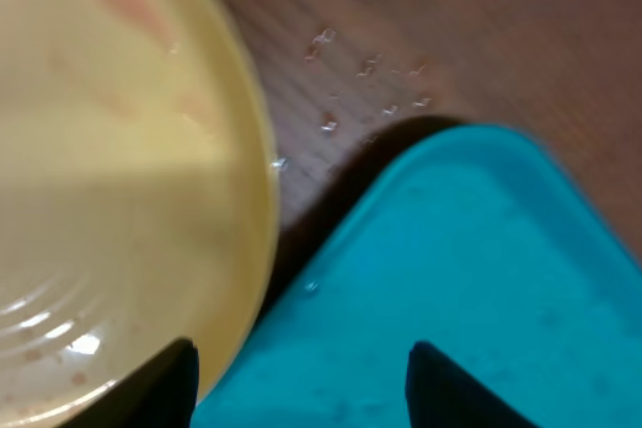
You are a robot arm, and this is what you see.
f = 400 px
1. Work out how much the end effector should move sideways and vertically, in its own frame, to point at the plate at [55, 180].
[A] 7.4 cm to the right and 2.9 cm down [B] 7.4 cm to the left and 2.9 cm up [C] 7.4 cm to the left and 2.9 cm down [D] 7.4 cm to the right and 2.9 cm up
[B]
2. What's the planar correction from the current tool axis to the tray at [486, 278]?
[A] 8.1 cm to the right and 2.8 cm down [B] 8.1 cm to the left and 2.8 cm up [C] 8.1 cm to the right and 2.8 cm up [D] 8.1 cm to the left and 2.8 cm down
[A]
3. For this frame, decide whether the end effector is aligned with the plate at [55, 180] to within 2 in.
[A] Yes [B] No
[B]
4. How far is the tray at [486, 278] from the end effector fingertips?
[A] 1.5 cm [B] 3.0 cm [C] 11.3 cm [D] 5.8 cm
[C]
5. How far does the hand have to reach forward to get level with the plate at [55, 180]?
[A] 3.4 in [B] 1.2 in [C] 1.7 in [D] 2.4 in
[C]
